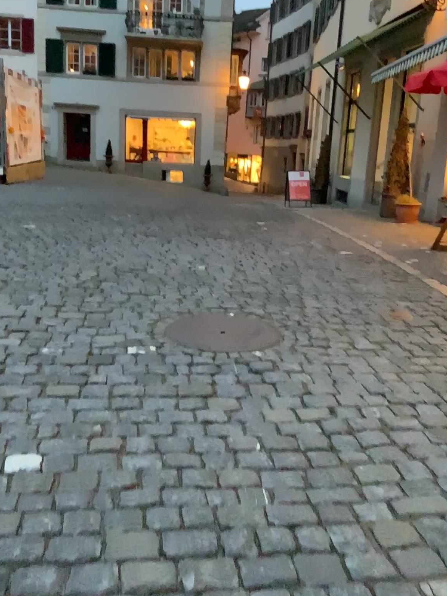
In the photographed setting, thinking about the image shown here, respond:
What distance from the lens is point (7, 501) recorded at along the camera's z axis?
7.19 ft

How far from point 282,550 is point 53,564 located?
2.37 ft

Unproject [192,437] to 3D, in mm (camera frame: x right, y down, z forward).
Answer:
(-136, 613, 2735)

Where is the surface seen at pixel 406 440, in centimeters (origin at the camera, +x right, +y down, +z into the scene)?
(82, 64, 279)

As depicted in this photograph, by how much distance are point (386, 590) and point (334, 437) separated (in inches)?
37.2

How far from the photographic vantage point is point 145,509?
7.25ft

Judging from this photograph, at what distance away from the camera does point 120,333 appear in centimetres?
391

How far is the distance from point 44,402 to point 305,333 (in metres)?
1.86

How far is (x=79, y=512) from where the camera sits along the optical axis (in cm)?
216

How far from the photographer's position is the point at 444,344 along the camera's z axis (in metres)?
4.11

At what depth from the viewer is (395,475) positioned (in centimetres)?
251

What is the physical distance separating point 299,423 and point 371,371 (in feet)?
2.75

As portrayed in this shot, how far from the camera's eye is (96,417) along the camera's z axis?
2.84m

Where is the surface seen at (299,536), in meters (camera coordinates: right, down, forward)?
(0.26, 0.81, 2.13)

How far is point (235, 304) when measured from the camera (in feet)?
15.3

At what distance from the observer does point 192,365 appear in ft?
11.5
